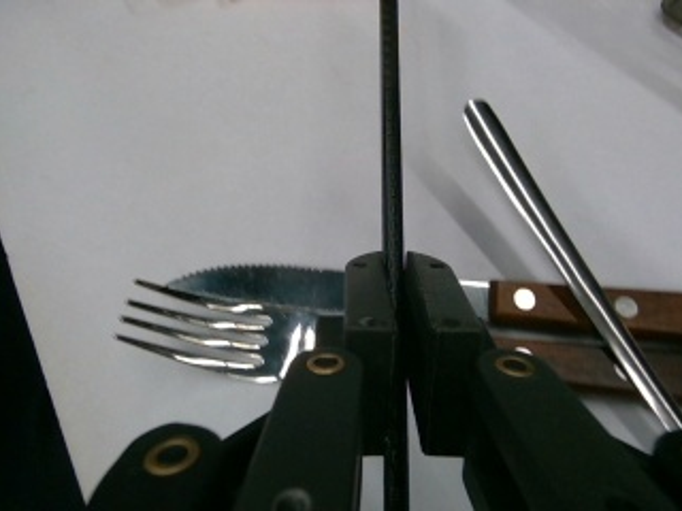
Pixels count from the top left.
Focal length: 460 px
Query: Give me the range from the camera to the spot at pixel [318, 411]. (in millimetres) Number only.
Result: 60
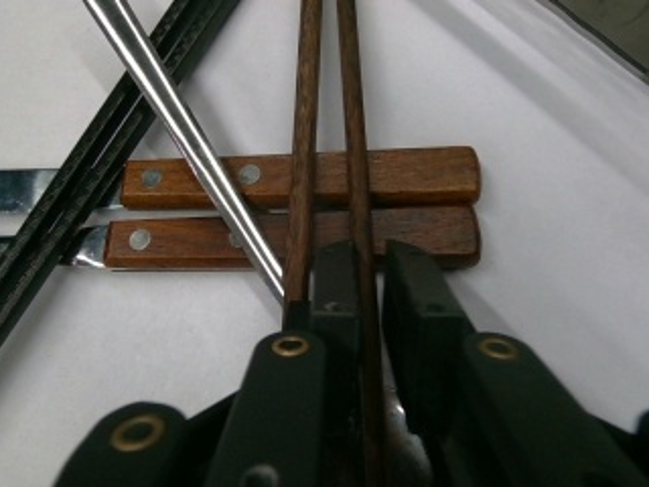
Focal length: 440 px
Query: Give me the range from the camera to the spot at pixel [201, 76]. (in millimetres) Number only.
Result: 140
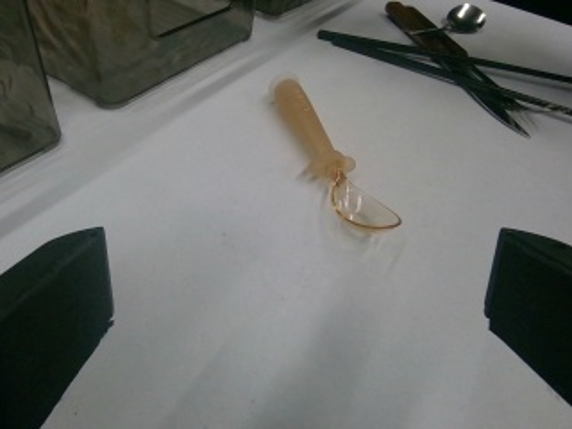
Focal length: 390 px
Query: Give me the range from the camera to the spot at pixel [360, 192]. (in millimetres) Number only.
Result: 214
